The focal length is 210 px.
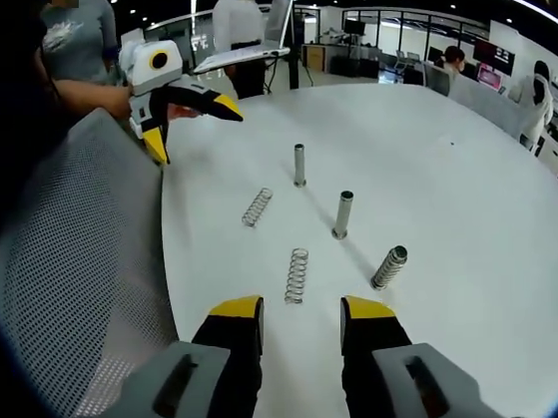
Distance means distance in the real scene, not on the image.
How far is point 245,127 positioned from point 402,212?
1.174 feet

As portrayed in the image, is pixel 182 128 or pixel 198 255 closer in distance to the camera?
pixel 198 255

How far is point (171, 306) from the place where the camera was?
0.175m

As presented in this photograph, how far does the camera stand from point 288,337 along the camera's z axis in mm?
151

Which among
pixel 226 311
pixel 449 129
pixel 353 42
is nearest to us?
pixel 226 311

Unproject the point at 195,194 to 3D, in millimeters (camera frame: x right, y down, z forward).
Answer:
(-122, -21, 289)

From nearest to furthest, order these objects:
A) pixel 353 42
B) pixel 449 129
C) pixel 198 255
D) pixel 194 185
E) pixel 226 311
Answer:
1. pixel 226 311
2. pixel 198 255
3. pixel 194 185
4. pixel 449 129
5. pixel 353 42

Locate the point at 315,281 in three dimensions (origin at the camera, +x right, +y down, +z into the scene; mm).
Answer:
(34, 68, 186)

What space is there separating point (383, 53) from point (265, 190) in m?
5.658

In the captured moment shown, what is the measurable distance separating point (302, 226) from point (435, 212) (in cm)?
18.3

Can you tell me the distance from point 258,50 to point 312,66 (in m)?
4.888

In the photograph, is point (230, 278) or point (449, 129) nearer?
point (230, 278)

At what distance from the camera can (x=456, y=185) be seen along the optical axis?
26.1 centimetres

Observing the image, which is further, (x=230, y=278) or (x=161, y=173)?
(x=161, y=173)

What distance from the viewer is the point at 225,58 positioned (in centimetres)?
50.6

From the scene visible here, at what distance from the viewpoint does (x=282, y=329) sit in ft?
0.513

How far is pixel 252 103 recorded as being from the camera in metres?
0.561

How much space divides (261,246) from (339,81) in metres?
4.607

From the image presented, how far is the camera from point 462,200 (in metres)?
0.237

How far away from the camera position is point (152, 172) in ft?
1.079

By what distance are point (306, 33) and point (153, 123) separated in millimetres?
5797

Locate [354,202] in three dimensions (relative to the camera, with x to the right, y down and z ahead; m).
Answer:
(0.095, -0.009, 0.253)

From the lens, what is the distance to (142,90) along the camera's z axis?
206 millimetres
